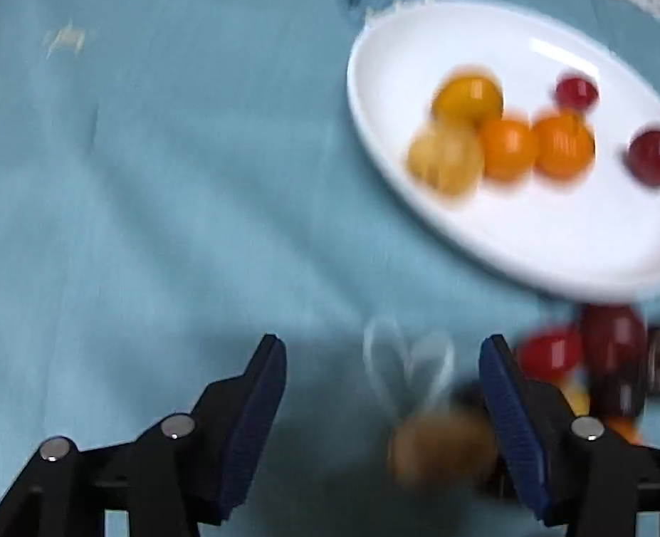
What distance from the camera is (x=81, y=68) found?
0.247m

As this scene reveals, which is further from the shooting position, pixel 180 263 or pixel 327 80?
pixel 327 80

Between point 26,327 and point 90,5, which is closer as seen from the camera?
point 26,327

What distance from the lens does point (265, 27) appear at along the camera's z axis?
280 mm

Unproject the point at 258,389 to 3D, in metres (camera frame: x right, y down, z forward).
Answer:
(-0.017, 0.029, 0.100)

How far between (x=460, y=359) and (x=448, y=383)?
13mm

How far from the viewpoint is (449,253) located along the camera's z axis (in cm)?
21.0

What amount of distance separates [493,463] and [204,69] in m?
0.270

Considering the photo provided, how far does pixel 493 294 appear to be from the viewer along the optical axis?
0.662 ft

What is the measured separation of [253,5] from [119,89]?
0.128 metres

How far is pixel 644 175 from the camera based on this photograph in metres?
0.220

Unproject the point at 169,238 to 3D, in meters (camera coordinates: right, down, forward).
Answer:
(-0.077, -0.013, 0.200)

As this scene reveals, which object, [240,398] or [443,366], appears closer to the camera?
[240,398]

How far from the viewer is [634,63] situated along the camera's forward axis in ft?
1.042

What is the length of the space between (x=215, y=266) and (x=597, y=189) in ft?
0.755

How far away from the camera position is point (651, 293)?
20.8 centimetres

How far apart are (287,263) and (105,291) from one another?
8.8 cm

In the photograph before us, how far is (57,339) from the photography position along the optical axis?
0.564 ft

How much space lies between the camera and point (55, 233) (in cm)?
19.3

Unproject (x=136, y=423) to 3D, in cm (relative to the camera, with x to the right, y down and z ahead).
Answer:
(-8.1, 6.5, 16.2)

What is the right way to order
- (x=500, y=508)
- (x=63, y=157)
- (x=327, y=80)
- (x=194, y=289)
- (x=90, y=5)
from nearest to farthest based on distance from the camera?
(x=500, y=508) < (x=194, y=289) < (x=63, y=157) < (x=327, y=80) < (x=90, y=5)

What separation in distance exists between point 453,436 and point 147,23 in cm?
33.4

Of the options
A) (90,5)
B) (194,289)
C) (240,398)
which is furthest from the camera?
(90,5)
